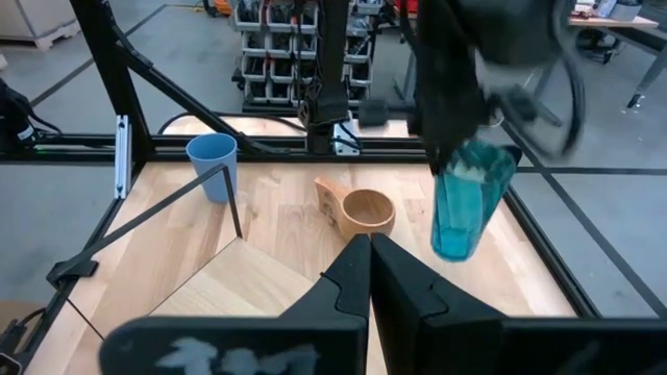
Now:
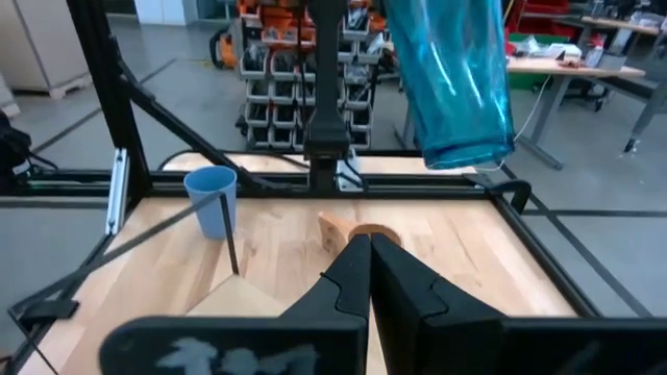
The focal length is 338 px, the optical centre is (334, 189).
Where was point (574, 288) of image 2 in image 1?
[551, 249]
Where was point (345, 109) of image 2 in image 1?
[344, 63]
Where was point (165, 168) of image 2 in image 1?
[165, 131]
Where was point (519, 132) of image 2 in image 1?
[523, 86]
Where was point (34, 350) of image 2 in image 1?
[66, 301]
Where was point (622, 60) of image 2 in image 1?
[636, 10]
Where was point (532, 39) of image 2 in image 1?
out of view
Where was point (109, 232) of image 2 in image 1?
[118, 197]
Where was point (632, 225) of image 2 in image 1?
[624, 182]
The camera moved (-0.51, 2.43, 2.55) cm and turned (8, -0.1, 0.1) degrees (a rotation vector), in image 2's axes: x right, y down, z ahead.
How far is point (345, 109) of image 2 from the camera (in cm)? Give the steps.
In image 1: (344, 63)
Lens distortion: small
Without the rotation = (344, 63) rotated by (-8, 0.1, -0.1) degrees = (344, 114)
Shift in y = 114 - 109 = 5 px, too small to triangulate
Depth ≈ 216.9 cm
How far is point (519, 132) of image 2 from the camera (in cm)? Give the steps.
In image 1: (523, 86)
Lens distortion: small
Without the rotation = (523, 86) rotated by (-8, 0.1, -0.1) degrees = (518, 135)
Shift in y = 135 - 132 = 3 px, too small to triangulate
Depth ≈ 308.2 cm
